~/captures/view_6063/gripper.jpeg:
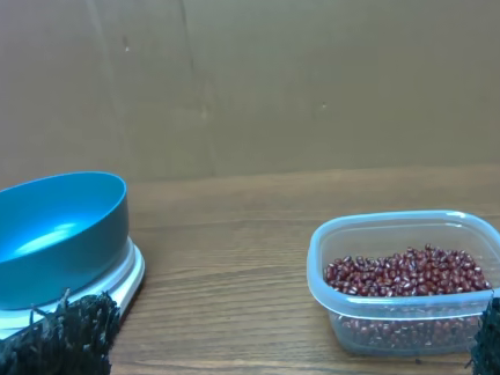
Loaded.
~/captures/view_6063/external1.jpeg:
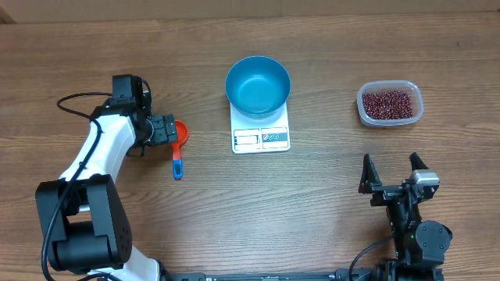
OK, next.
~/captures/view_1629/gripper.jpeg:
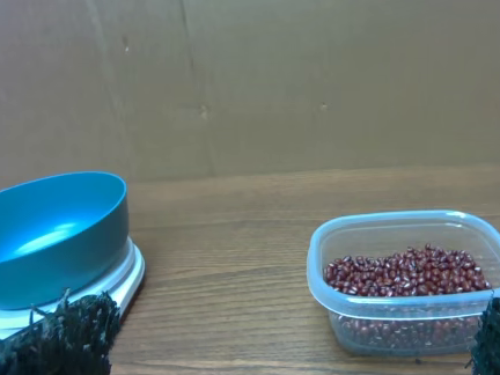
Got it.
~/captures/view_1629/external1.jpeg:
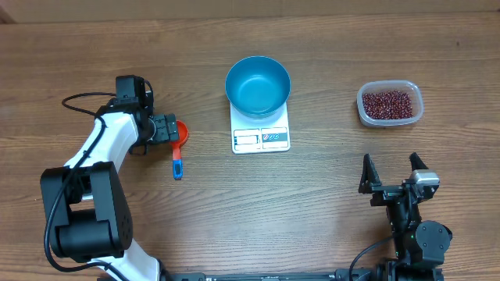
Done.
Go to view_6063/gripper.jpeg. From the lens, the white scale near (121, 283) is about 14 inches away.
